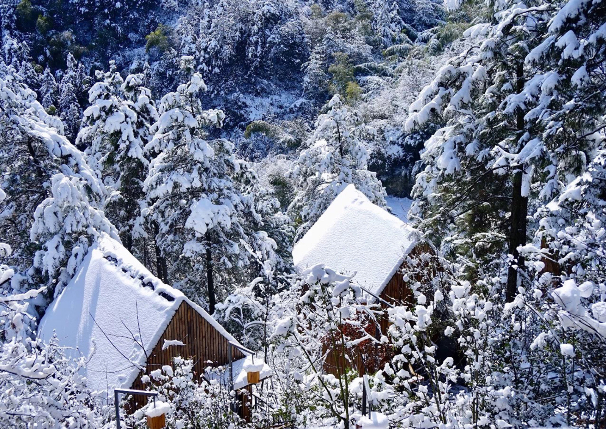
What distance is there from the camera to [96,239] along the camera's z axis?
1238cm

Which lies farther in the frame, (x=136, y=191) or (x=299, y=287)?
(x=136, y=191)

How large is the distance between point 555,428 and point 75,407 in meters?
4.85

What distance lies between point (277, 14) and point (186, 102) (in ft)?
105

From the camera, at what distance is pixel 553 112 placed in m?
7.46

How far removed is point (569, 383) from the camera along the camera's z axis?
147 inches

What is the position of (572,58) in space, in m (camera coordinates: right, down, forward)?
(3.92, -2.27, 6.82)

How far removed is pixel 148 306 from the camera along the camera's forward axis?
369 inches

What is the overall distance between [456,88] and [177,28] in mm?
43415

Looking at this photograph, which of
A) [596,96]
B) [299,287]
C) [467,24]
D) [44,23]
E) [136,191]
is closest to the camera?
[299,287]

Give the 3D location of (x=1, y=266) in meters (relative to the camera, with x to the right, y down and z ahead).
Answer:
(-3.30, 0.57, 5.13)

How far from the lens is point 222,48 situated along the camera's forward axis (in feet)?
137

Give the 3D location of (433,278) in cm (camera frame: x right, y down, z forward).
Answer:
(228, 112, 819)

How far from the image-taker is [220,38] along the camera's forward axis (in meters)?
42.0

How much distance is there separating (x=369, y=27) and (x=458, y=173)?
38.4 metres

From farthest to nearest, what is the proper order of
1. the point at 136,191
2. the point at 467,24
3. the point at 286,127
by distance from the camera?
the point at 286,127 → the point at 467,24 → the point at 136,191

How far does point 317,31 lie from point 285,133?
14409mm

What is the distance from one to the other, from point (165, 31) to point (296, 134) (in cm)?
2150

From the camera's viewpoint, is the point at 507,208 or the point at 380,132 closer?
the point at 507,208

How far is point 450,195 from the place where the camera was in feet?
32.5

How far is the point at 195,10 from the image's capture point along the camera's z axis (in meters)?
48.0

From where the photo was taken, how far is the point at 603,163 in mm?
5141
